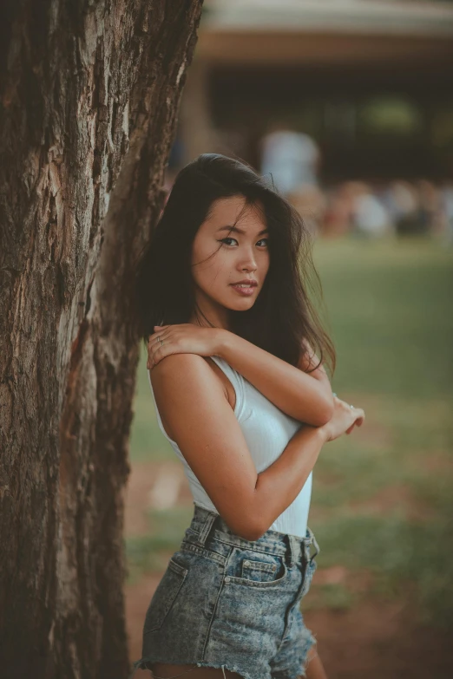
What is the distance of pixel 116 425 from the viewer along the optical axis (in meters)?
2.46

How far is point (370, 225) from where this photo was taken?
1905 centimetres

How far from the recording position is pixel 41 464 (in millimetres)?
1950

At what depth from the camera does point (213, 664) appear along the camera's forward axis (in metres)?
1.77

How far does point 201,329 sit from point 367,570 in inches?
100

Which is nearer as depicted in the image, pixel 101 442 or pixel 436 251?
pixel 101 442

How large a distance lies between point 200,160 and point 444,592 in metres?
2.65

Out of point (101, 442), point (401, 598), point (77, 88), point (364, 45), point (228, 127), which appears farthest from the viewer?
point (228, 127)

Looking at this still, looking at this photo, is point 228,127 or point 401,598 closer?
point 401,598

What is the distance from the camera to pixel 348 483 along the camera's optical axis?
5035 mm

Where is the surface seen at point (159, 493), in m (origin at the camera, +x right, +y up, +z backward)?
(-0.43, -0.98, -4.98)

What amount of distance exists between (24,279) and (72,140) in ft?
1.05

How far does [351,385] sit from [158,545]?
3443mm

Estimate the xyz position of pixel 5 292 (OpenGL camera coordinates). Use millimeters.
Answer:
(-480, 102, -1706)

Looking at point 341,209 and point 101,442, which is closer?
point 101,442

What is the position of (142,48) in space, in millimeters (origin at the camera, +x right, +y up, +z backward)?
(-200, 693, -1869)

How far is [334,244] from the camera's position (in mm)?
17812

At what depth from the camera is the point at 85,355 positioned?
7.30 feet

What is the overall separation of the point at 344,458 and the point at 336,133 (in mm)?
20666

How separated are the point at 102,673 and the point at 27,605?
29.5 inches

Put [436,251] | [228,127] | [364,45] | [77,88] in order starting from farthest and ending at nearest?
[228,127], [364,45], [436,251], [77,88]

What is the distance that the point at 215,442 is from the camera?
1.72 m

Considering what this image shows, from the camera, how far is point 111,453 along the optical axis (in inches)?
98.0
